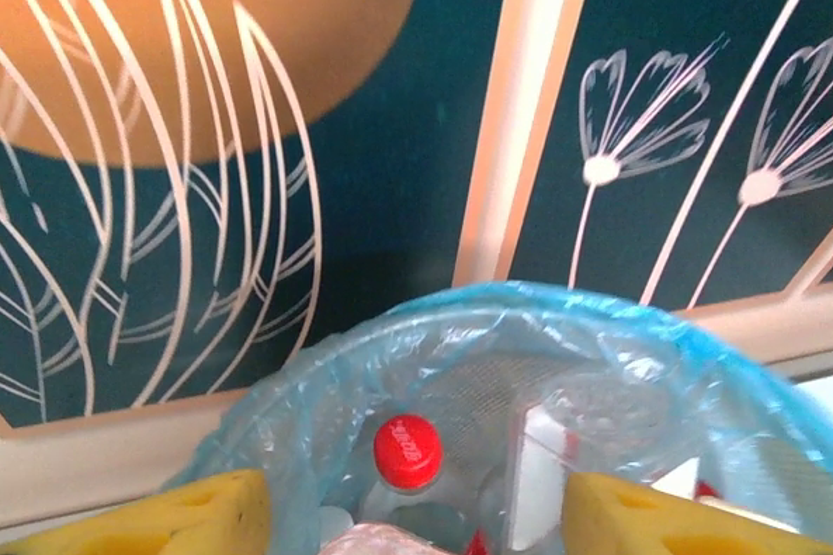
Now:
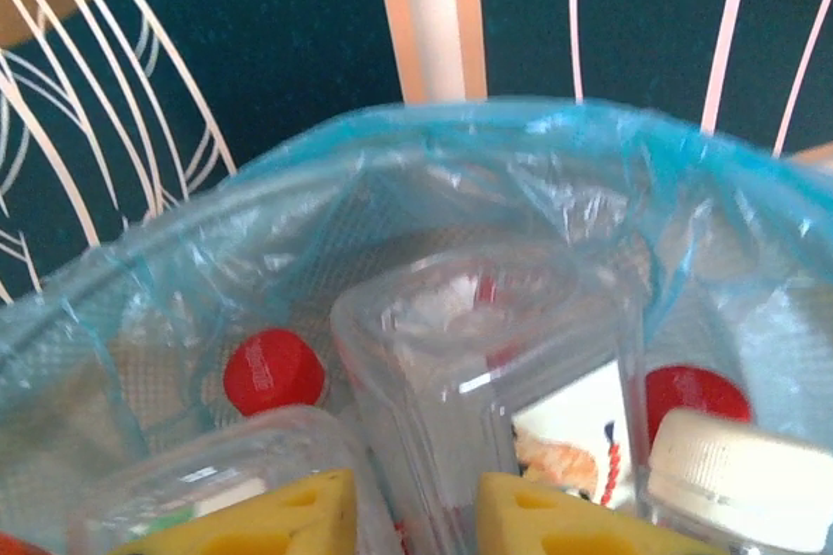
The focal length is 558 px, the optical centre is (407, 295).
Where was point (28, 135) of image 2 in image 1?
[175, 223]
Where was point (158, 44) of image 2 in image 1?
[305, 177]
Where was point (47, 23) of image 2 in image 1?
[233, 152]
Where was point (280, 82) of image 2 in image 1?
[380, 213]
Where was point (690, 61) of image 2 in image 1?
[653, 237]
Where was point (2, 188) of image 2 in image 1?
[131, 258]
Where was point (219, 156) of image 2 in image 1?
[312, 258]
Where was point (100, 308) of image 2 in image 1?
[304, 395]
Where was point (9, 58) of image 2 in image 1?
[192, 170]
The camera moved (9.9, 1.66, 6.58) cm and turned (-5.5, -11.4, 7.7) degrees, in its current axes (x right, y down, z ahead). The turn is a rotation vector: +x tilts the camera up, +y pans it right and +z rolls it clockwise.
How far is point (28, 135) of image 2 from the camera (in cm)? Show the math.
Match in image 1: (175, 223)
Lens distortion: small
With the camera's turn undone = (175, 223) rotated by (5.5, 11.4, -7.7) degrees = (284, 197)
Parallax in x = 284 - 28 = 256 px
Pixels from centre = 284 - 407 = -123 px
Depth = (focal length × move right - pixels from centre × move ahead) / parallax = (558 × 9.9 - (-123) × 6.58) / 256 = (5524.2 - (-809.34)) / 256 = 6333.54 / 256 = 24.7 cm
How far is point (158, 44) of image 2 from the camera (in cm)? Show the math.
Match in image 1: (305, 177)
Lens distortion: small
With the camera's turn undone = (305, 177) rotated by (5.5, 11.4, -7.7) degrees = (397, 130)
Parallax in x = 397 - 158 = 239 px
Pixels from centre = 397 - 407 = -10 px
Depth = (focal length × move right - pixels from centre × move ahead) / parallax = (558 × 9.9 - (-10) × 6.58) / 239 = (5524.2 - (-65.8)) / 239 = 5590 / 239 = 23.4 cm
